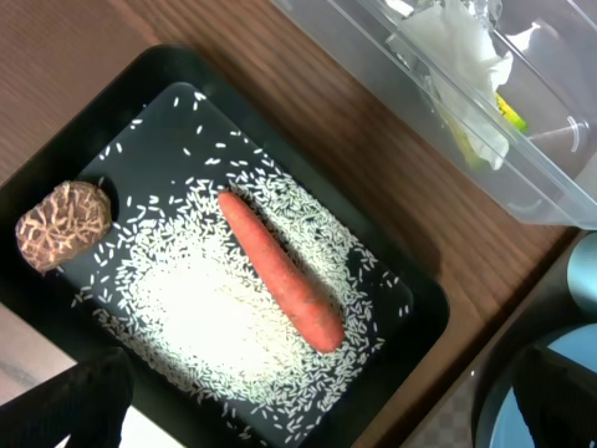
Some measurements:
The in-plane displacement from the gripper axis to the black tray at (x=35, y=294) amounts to 19 cm to the left and 8 cm down.
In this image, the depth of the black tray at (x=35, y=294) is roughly 26 cm.
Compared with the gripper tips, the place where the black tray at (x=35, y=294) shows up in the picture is higher.
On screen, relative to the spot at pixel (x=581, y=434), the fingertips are higher.
